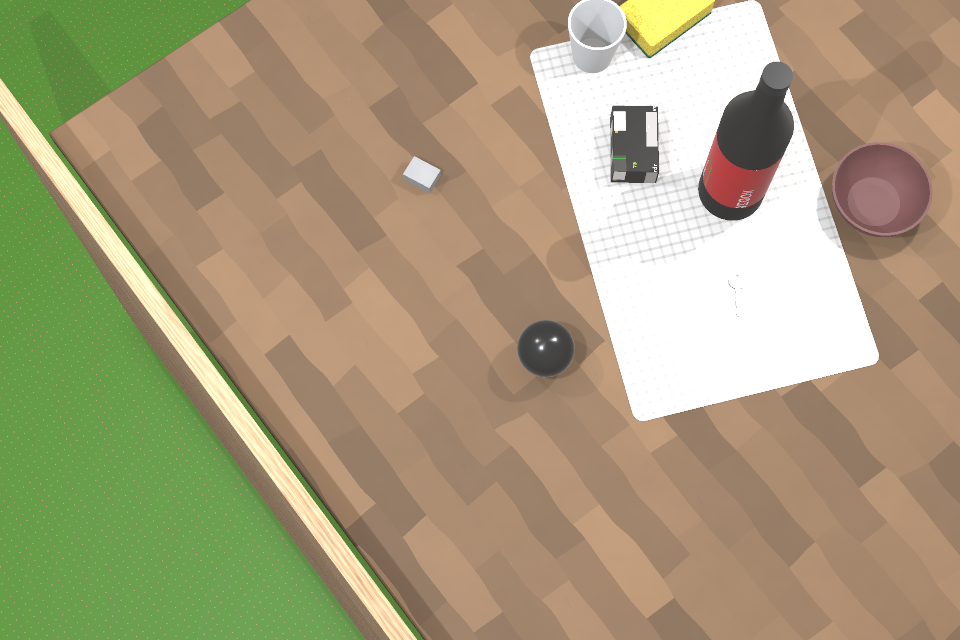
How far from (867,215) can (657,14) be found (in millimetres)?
338

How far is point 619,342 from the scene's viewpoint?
1.85 metres

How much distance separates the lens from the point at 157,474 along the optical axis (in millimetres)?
2515

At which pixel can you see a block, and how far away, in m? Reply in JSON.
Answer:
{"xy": [421, 174], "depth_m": 1.894}

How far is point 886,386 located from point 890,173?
9.92 inches

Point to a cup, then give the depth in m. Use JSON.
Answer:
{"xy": [595, 33], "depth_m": 1.951}

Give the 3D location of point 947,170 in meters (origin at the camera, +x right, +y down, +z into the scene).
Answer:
(0.543, -0.174, 1.918)

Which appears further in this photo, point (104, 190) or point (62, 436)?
point (62, 436)

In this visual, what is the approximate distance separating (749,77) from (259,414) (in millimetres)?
696

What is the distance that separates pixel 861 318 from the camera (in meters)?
1.86

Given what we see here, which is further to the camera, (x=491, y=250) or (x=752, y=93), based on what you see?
(x=491, y=250)

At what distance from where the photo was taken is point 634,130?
74.51 inches

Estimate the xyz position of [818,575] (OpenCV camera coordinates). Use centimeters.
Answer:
(36.4, 27.5, 177.7)

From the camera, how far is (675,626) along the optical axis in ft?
5.77

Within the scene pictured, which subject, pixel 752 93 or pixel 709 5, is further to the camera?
pixel 709 5

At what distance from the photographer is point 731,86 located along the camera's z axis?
1.95 meters

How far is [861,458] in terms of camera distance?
5.957ft

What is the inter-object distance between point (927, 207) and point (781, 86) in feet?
1.09

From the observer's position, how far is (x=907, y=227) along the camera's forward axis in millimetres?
1862
